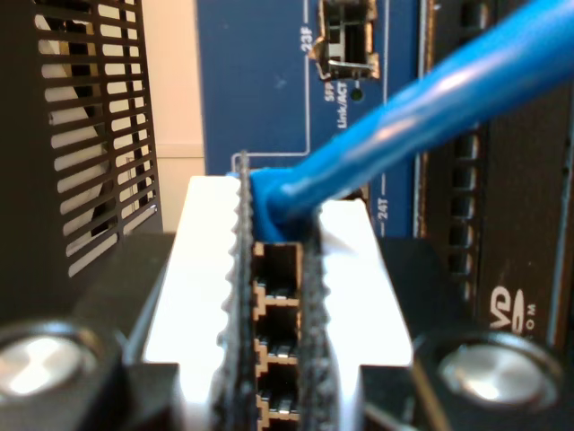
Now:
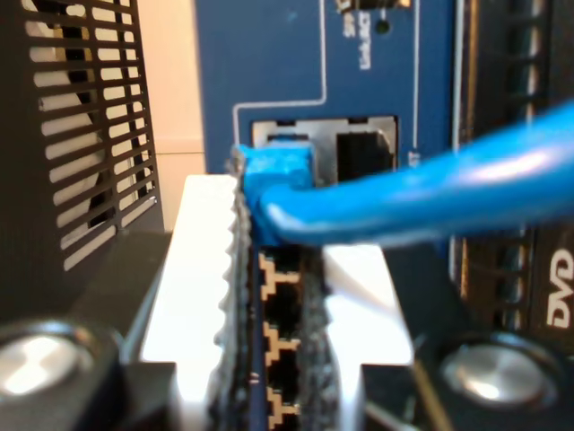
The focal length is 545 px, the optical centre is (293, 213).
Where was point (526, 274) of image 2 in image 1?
[474, 304]
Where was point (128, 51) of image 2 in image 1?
[133, 65]
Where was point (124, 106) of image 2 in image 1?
[128, 118]
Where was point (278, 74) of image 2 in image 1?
[269, 129]
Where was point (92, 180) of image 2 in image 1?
[96, 191]
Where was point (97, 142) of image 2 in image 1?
[102, 153]
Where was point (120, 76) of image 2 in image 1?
[125, 90]
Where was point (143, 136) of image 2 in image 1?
[146, 146]
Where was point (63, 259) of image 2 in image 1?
[68, 266]
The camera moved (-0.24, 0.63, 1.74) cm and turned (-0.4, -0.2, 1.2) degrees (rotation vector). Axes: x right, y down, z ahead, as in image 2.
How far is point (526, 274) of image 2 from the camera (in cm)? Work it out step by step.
Same point in image 1: (474, 304)
Lens distortion: small
With the camera's turn undone = (474, 304) rotated by (0.4, 0.2, -1.2) degrees = (478, 296)
Shift in x = 478 - 526 = -48 px
Pixels from centre = 478 - 293 = 185 px
Depth = (focal length * move right - pixels from centre * move ahead) / shift = (545 * (-0.24) - 185 * 1.74) / (-48) = (-130.8 - 321.9) / (-48) = -452.7 / (-48) = 9.4 cm
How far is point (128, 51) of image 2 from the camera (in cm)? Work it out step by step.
Same point in image 1: (133, 65)
Lens distortion: small
With the camera's turn undone = (133, 65) rotated by (0.4, 0.2, -1.2) degrees = (132, 64)
Shift in y = 64 - 51 = 13 px
Pixels from centre = 64 - 213 = -149 px
Depth = (focal length * move down - pixels from centre * move ahead) / shift = (545 * 0.63 - (-149) * 1.74) / 13 = (343.35 - (-259.26)) / 13 = 602.61 / 13 = 46.4 cm
